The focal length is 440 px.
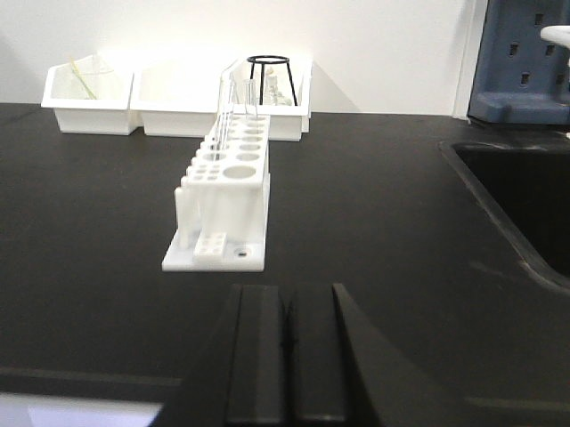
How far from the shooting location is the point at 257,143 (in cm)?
47.8

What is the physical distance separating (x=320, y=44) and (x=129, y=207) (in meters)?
0.567

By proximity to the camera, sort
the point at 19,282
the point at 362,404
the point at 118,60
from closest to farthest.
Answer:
the point at 362,404
the point at 19,282
the point at 118,60

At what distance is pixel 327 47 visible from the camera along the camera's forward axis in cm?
92.2

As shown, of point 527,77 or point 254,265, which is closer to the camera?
point 254,265

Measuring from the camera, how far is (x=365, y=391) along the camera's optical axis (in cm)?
7.3

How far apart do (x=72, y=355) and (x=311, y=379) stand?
1.013 ft

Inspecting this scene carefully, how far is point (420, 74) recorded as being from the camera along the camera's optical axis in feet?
3.054

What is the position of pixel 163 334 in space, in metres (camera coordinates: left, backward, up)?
(0.096, -0.352, -0.107)

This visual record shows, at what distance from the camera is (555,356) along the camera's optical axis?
33.4 centimetres

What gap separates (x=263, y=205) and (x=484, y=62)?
2.207ft

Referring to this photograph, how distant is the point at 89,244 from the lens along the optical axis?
468 mm

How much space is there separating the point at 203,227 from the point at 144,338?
13.0 cm

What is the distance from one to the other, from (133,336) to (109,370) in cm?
3.3

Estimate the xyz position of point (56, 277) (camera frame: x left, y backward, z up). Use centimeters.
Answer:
(21.2, -41.5, -7.3)

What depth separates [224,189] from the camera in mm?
410

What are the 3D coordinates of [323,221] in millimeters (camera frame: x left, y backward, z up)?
(-46, -520, -27)

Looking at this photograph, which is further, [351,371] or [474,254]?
[474,254]

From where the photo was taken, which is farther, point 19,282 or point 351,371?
point 19,282

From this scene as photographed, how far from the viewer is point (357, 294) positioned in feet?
1.305

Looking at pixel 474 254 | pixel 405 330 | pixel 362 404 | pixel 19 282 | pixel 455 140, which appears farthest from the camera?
pixel 455 140

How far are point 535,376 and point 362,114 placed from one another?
0.719 metres

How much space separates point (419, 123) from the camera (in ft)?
2.960
